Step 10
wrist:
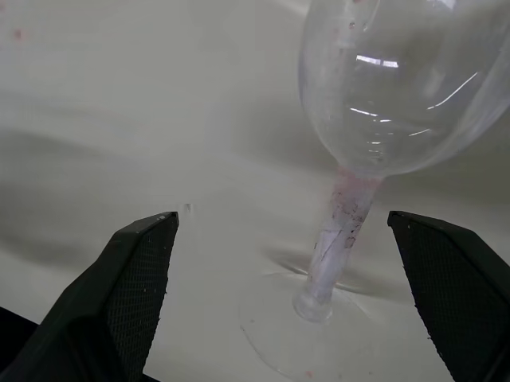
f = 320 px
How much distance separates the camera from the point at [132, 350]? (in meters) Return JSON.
{"result_m": 0.068}
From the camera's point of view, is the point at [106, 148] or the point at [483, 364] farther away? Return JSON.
{"result": "point at [106, 148]"}
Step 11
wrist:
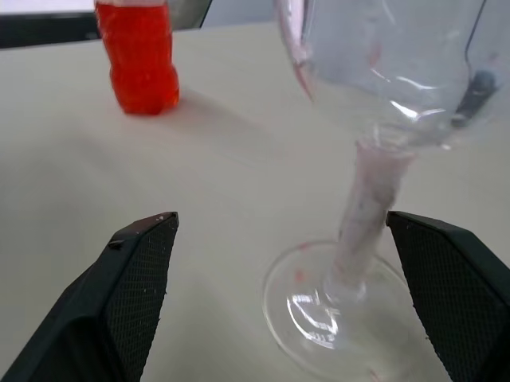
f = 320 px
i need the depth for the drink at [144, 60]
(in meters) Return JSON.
{"result_m": 0.269}
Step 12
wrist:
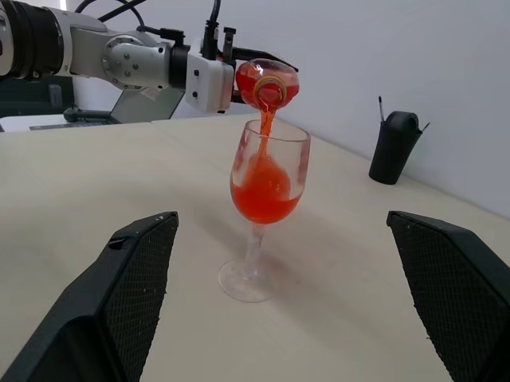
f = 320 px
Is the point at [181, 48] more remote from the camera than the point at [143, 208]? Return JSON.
{"result": false}
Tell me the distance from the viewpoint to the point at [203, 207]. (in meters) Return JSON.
{"result_m": 0.451}
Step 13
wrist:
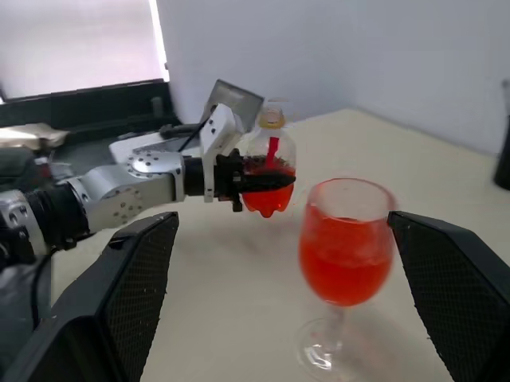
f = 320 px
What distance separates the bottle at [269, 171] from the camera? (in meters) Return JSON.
{"result_m": 0.383}
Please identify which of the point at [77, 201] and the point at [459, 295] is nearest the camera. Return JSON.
{"result": "point at [459, 295]"}
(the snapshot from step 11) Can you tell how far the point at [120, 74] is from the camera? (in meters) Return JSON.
{"result_m": 0.272}
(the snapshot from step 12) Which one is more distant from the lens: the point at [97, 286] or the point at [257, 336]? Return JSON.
{"result": "point at [257, 336]"}
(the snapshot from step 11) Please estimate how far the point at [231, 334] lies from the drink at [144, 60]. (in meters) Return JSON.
{"result_m": 0.237}
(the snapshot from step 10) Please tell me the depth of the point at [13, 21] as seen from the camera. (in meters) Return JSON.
{"result_m": 0.186}
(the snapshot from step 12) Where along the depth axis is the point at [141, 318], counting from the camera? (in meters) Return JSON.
{"result_m": 0.074}
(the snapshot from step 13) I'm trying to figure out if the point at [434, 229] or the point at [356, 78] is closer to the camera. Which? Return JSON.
{"result": "point at [434, 229]"}
